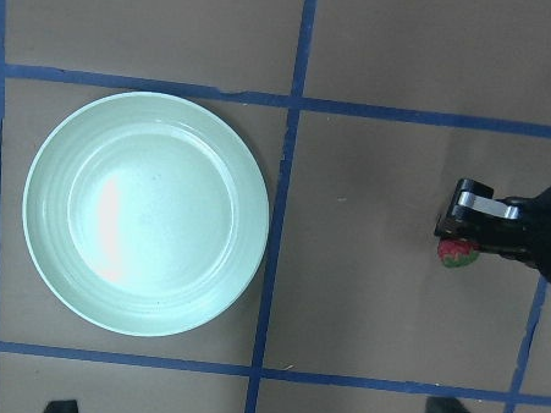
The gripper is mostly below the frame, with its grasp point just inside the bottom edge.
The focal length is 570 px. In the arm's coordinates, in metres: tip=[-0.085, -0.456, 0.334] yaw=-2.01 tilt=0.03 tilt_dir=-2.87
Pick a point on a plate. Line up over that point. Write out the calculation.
Plate: at (144, 214)
Where the gripper would land: (224, 228)
Offset right in the image ≈ -0.065 m
Offset up in the image ≈ 0.012 m
Image right, in the arm's axes = (cos(yaw), sin(yaw)) = (cos(-2.01), sin(-2.01)) = (-0.425, -0.905)
Image up, in the arm's axes = (-sin(yaw), cos(yaw)) = (0.905, -0.425)
Move = offset right × image right + offset up × image up = -0.065 × (-0.425, -0.905) + 0.012 × (0.905, -0.425) = (0.038, 0.054) m
Target = tip + move = (-0.085, -0.456) + (0.038, 0.054) = (-0.047, -0.402) m
Distance to move = √(0.038² + 0.054²) = 0.066 m
Lined up already (within 0.02 m)? 0.066 ≥ 0.02, so no
